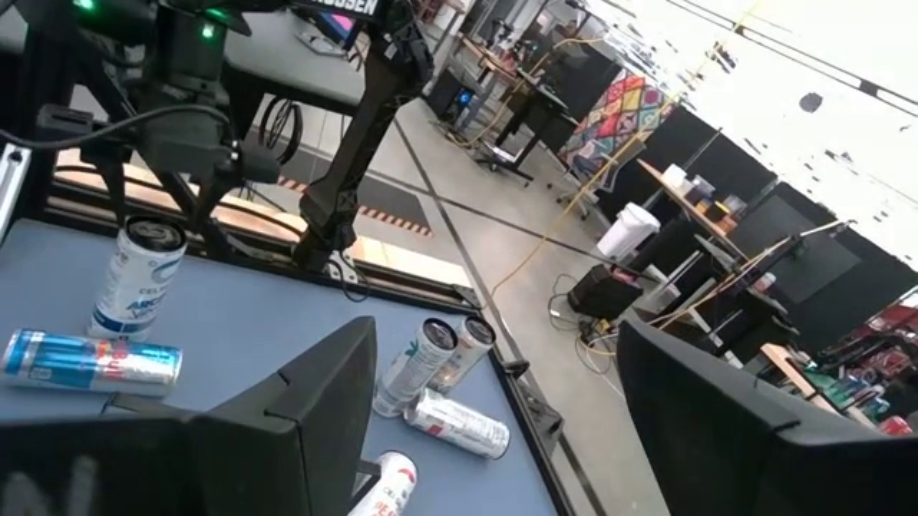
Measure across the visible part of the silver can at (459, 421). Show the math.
Actual size ≈ 5.4 cm
Endpoints: (450, 442), (466, 407)
Size in the image = √((466 − 450)² + (442 − 407)²) = 38 px
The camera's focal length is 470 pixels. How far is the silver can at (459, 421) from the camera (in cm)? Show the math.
Distance = focal length × actual size / size in the image = 470 × 5.4 / 38 = 66.8 cm
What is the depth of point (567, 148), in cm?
534.3
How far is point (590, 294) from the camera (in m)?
3.383
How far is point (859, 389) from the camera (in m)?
2.451
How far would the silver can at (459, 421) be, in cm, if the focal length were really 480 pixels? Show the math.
Distance = focal length × actual size / size in the image = 480 × 5.4 / 38 = 68.2 cm
